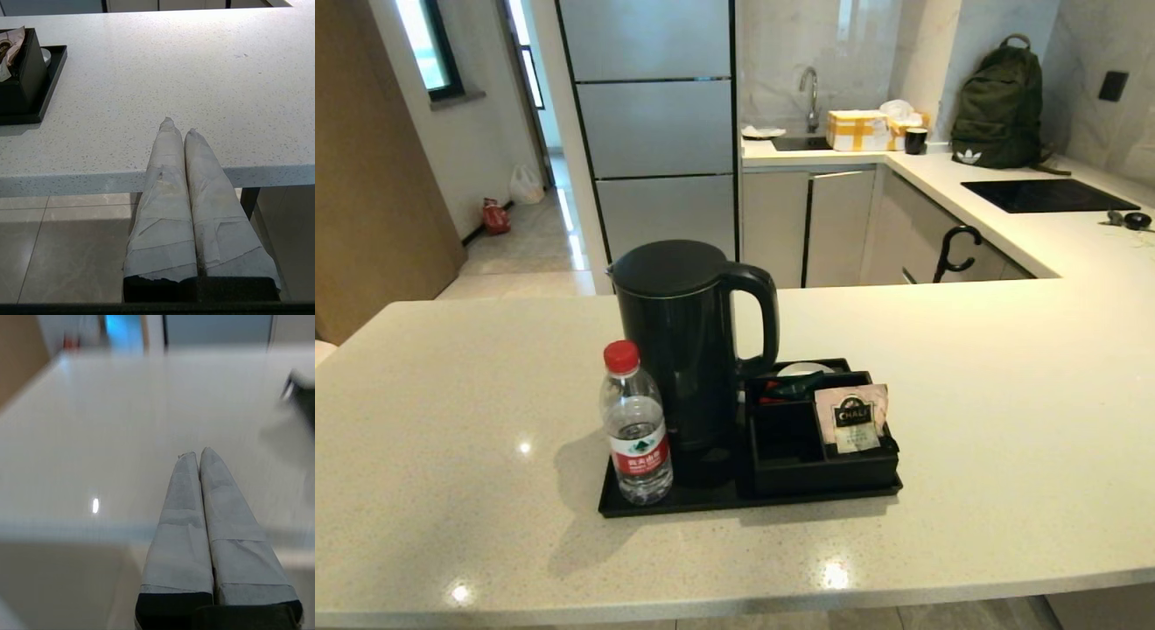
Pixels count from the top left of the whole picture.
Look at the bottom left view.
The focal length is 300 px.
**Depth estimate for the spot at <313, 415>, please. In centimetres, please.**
45.5 centimetres

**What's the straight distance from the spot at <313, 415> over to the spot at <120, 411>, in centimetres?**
32.5 centimetres

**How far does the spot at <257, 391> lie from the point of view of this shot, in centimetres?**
55.8 centimetres

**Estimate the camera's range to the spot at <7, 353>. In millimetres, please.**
1835 millimetres

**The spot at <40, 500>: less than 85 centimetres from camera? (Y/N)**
Y

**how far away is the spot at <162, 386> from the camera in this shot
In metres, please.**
0.605 metres

